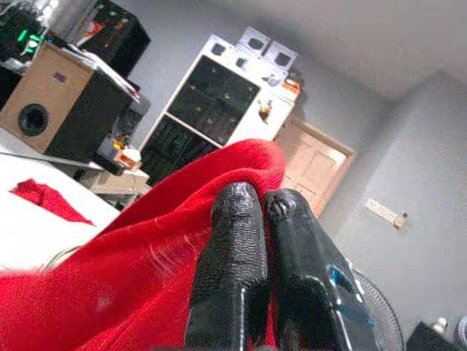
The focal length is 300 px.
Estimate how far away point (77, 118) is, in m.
0.978
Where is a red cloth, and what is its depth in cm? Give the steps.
Location: (39, 194)
Opposite edges: (18, 183), (81, 215)
Span in pixels = sqrt((81 - 18)**2 + (215 - 183)**2) = 71 px
True span ~ 15.2 cm
Distance = focal length * true span / span in pixels = 300 * 15.2 / 71 = 64.2 cm
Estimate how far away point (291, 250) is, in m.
0.066
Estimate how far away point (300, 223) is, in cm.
7.3
